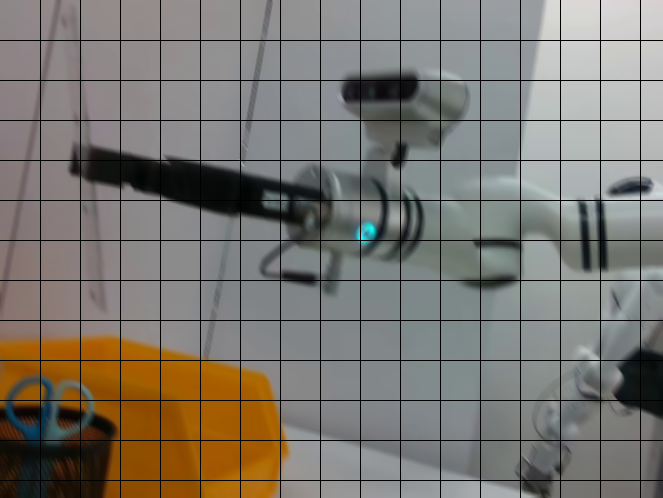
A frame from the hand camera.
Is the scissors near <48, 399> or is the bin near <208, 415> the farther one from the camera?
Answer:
the bin
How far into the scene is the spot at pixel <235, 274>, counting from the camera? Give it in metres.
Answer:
~0.953 m
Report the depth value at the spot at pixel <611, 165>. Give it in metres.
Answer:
~2.341 m
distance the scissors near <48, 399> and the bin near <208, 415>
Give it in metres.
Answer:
~0.194 m
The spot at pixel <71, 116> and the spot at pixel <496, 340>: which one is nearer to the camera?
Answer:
the spot at pixel <71, 116>
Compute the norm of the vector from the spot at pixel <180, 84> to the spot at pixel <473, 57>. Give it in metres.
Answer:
~0.410 m
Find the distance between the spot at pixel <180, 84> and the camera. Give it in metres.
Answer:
~0.782 m
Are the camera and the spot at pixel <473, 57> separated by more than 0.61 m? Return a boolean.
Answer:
true
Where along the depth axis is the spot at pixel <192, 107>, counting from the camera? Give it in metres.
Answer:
~0.813 m
